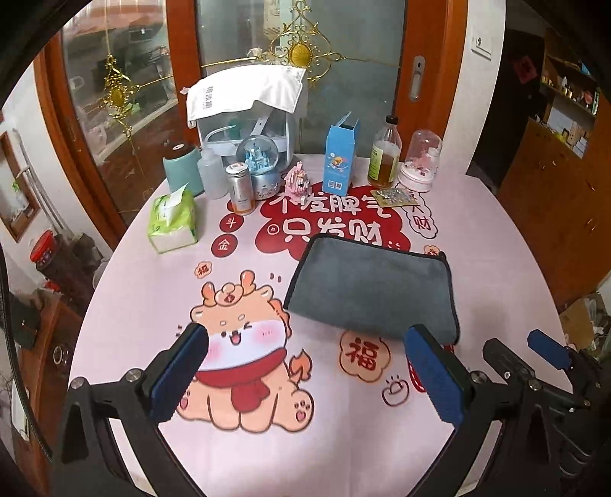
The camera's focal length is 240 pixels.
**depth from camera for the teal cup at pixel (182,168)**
49.0 cm.

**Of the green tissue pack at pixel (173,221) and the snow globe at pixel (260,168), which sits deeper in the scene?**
The snow globe.

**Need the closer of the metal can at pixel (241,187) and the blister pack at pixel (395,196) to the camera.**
The metal can.

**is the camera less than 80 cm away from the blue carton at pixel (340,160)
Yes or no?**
Yes.

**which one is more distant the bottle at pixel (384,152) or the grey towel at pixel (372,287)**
The bottle.

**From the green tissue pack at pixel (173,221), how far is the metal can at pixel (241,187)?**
15.8 cm.

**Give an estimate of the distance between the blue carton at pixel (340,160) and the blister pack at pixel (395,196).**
18.2 cm.

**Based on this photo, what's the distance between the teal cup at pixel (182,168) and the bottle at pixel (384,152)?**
49.4 cm.

